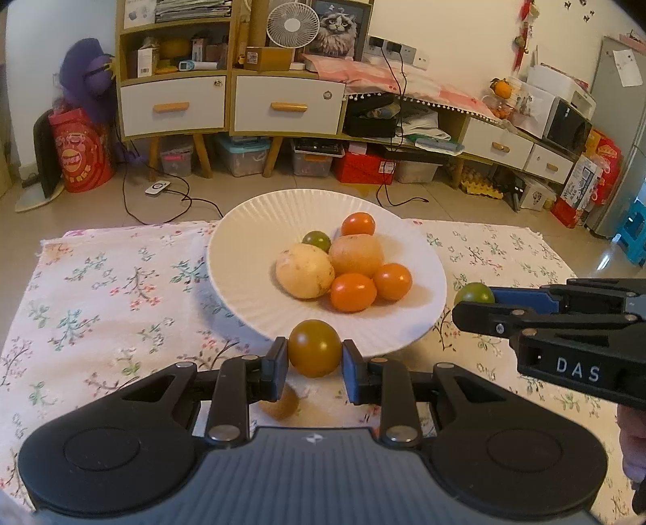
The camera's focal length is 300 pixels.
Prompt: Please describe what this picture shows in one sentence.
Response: A black gripper holds a small round fruit in front of a white plate of tomatoes and potato-like items on a floral-covered table, with furniture and household goods in the background.

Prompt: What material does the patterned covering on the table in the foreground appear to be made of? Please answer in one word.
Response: Fabric

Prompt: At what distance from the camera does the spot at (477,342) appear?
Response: 25.5 centimeters

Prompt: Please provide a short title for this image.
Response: Gripper Handling Produce at a Table

